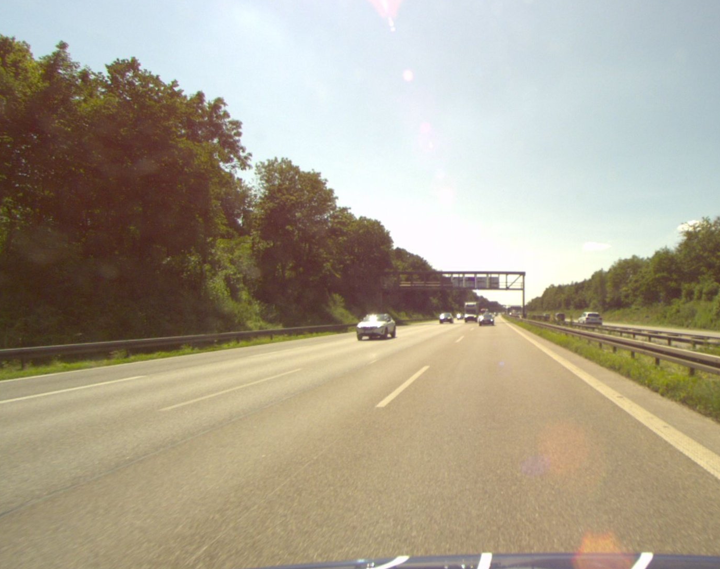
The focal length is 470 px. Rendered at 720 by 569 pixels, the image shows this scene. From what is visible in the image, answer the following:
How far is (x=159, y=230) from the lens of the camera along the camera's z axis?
34.2 meters

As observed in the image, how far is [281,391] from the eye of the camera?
37.0ft

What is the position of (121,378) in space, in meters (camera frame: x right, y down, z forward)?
(-6.42, 2.78, 15.72)

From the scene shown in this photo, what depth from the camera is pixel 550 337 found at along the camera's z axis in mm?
23110

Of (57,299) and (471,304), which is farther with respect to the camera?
(471,304)

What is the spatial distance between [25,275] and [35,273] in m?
0.73

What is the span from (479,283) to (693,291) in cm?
3316

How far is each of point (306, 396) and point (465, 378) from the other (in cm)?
393

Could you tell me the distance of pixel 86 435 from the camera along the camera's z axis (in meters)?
8.15

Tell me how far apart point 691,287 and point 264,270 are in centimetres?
5975

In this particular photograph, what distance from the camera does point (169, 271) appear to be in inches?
1500

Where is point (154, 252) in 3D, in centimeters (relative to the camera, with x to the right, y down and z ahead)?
(-1183, -176, 3395)

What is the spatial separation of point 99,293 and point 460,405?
79.6 ft

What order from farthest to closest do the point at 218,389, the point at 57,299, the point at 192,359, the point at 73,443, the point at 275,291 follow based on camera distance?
the point at 275,291
the point at 57,299
the point at 192,359
the point at 218,389
the point at 73,443

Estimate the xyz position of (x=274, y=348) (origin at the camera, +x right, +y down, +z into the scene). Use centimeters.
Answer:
(-402, 340, 2660)

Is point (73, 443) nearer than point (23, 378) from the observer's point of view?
Yes

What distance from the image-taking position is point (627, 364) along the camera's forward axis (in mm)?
10725

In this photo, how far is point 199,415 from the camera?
9036 mm

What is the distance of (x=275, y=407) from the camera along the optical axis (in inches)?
371

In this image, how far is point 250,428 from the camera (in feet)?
25.3

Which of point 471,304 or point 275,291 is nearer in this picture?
point 275,291

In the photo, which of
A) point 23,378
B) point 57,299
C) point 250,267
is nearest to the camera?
point 23,378

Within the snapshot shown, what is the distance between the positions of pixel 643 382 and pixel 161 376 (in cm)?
1358
